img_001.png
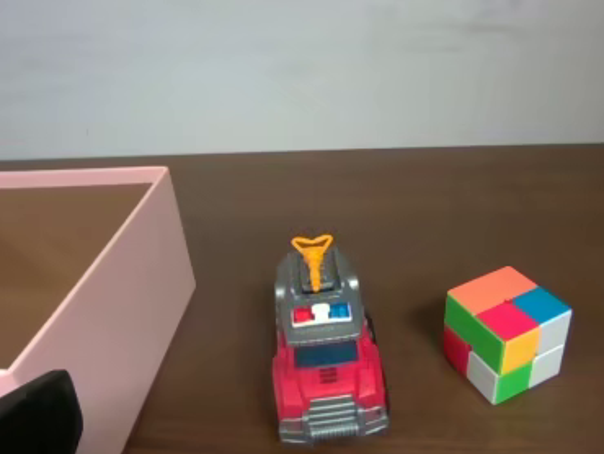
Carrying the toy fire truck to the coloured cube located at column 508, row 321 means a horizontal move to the right in the frame.
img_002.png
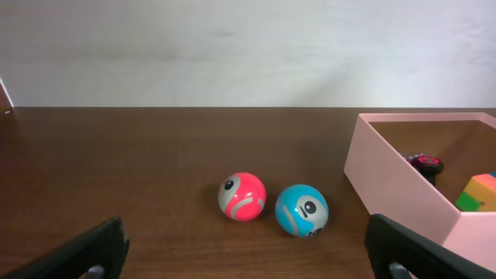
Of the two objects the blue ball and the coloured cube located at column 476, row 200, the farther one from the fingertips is the coloured cube.
